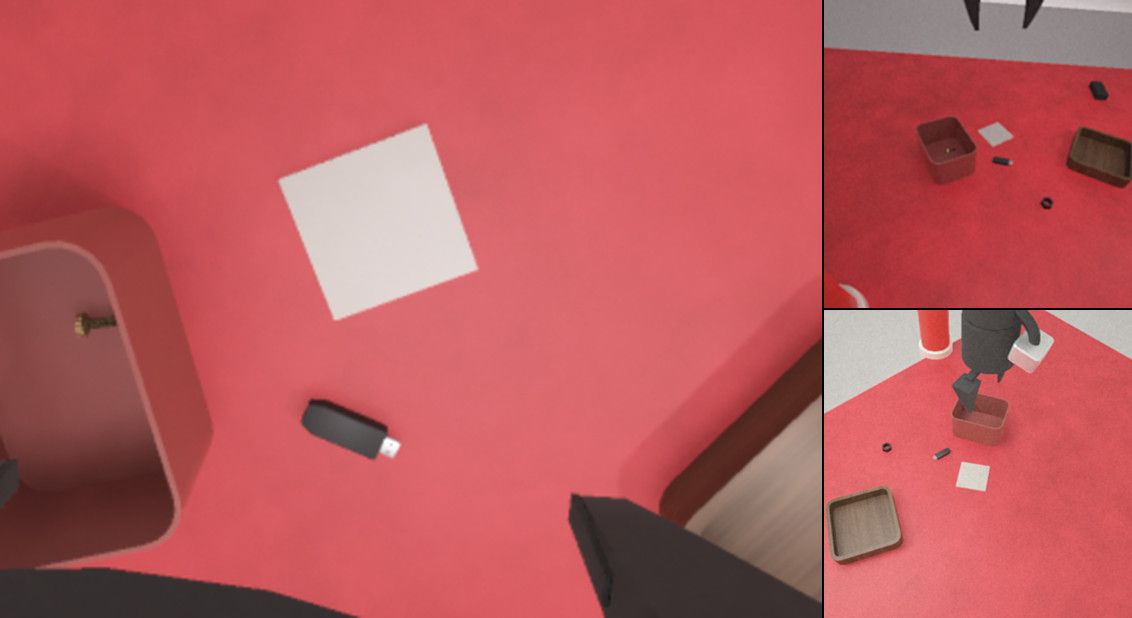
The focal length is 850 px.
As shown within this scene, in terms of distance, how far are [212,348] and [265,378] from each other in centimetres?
2.5

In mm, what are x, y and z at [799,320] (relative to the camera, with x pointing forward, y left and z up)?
(350, -154, -5)

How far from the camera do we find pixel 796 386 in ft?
1.132

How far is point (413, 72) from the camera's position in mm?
315

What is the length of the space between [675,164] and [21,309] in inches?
10.31

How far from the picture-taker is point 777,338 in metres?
0.352

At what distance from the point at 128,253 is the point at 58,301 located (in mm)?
58

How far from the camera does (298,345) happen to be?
34.4 centimetres

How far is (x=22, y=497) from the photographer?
0.346 metres

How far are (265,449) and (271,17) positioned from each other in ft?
0.570

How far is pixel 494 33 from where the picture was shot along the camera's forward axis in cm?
31.2

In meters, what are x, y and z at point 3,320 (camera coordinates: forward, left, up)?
(0.333, 0.163, -0.005)

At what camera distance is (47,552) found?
1.008ft

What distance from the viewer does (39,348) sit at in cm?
33.6

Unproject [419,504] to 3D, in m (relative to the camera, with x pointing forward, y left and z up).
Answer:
(0.367, -0.003, -0.083)

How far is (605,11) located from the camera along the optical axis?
312 millimetres
